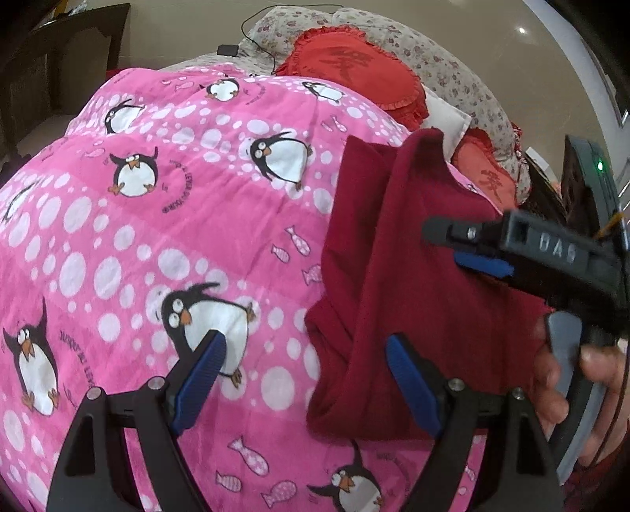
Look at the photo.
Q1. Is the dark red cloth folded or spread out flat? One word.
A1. Folded

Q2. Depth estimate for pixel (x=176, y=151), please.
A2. 146 mm

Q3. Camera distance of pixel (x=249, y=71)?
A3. 456 mm

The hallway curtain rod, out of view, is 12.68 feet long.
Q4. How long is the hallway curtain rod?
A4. 12.68 feet

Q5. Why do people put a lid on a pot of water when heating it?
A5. A lid traps heat and steam, so the water boils sooner.

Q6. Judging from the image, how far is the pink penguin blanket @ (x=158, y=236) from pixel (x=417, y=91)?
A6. 654 mm

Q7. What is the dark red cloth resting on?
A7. A pink bedcover with penguins

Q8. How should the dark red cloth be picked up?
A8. Pinch a thick fold of it gently and lift slowly so it doesn't slip or snag.

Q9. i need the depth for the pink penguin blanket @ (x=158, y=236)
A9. 116 mm

